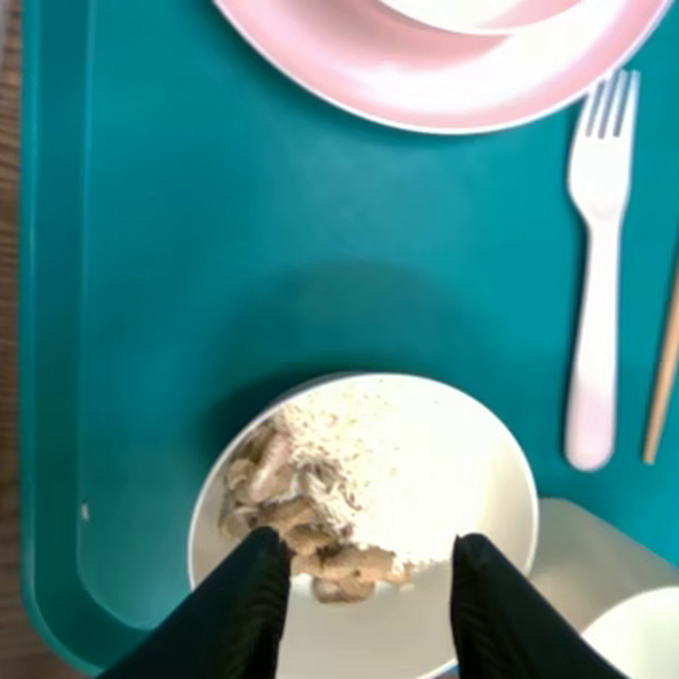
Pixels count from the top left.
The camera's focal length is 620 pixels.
### Seen from my wrist camera, is the fork above or below my line, and how far? Give it in millimetres.
34mm up

### distance gripper fingertips→the white bowl near (380, 638)? Give it in millimetres.
Around 158mm

### How far is the teal tray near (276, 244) displaced sideways from the gripper fingers? Give it in millimetres.
34mm to the left

